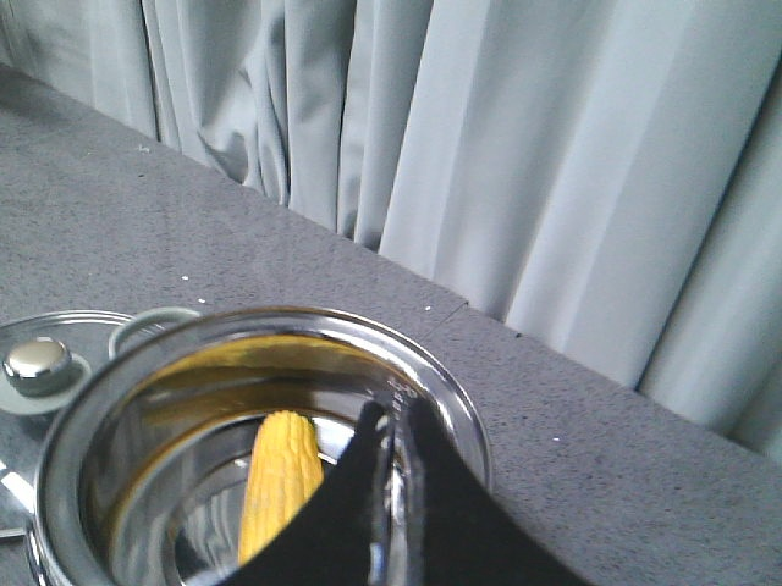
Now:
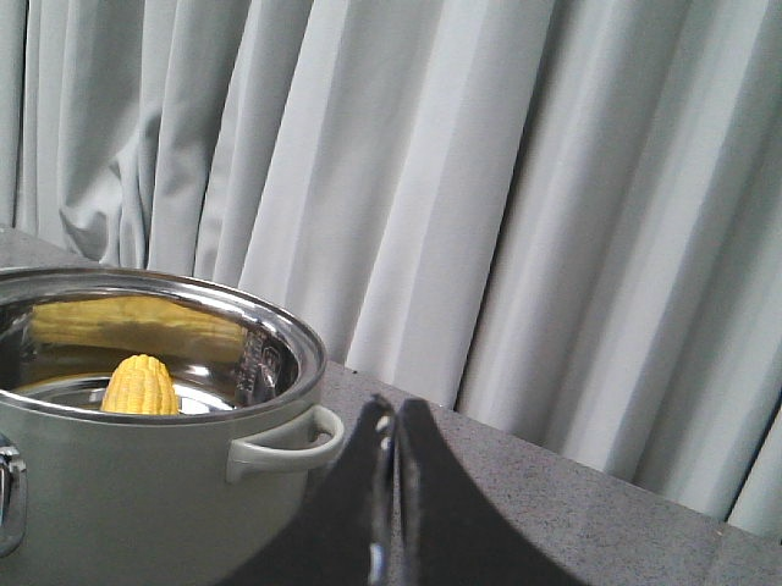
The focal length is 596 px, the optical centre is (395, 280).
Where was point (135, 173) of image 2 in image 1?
[266, 86]
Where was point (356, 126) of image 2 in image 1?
[526, 34]
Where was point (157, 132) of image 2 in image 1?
[283, 42]
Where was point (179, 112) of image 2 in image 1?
[304, 21]
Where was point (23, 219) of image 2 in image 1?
[166, 133]
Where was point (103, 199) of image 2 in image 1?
[237, 115]
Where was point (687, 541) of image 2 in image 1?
out of view
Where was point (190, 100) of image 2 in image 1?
[316, 1]
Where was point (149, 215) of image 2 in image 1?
[286, 137]
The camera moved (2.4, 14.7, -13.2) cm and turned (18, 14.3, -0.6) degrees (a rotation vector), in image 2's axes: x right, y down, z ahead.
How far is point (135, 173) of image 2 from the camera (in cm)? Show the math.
Same point in image 1: (266, 86)
Lens distortion: small
With the camera's turn undone = (266, 86) rotated by (-18, -14.3, 0.6) degrees = (110, 270)
Shift in y = 270 − 173 = 97 px
Pixels from centre = 270 − 280 = -10 px
Depth = (focal length × move down − pixels from centre × move ahead) ÷ shift = (596 × 14.7 − (-10) × (-13.2)) ÷ 97 = (8761.2 − 132) ÷ 97 = 8629.2 ÷ 97 = 89.0 cm
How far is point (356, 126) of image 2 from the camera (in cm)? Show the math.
Same point in image 1: (526, 34)
Lens distortion: small
With the camera's turn undone = (526, 34) rotated by (-18, -14.3, 0.6) degrees = (372, 238)
Shift in y = 238 − 126 = 112 px
Pixels from centre = 238 − 280 = -42 px
Depth = (focal length × move down − pixels from centre × move ahead) ÷ shift = (596 × 14.7 − (-42) × (-13.2)) ÷ 112 = (8761.2 − 554.4) ÷ 112 = 8206.8 ÷ 112 = 73.3 cm
